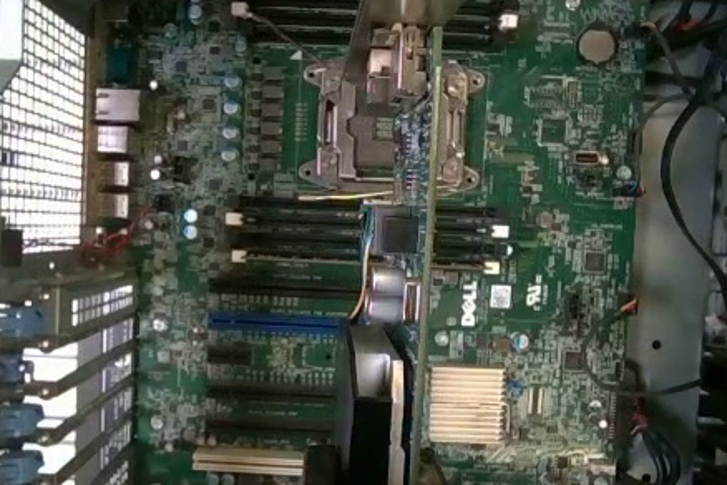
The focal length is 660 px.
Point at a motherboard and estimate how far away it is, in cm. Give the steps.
Location: (462, 221)
Edge pixels: (133, 237), (630, 259)
Size in pixels = sqrt((630 - 133)^2 + (259 - 237)^2) = 497 px
Physical size ≈ 28.8 cm
Depth = focal length * physical size / size in pixels = 660 * 28.8 / 497 = 38.2 cm
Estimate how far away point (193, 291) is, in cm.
38.1
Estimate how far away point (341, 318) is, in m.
0.379
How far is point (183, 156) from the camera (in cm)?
37.1
